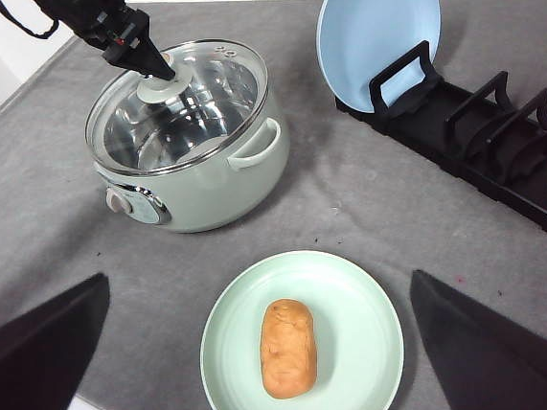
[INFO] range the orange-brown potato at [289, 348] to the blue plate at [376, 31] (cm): 42.1
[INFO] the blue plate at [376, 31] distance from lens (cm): 58.3
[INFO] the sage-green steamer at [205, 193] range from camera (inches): 19.4
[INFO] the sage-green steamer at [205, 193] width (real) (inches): 8.9
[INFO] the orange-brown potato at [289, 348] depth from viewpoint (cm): 39.5
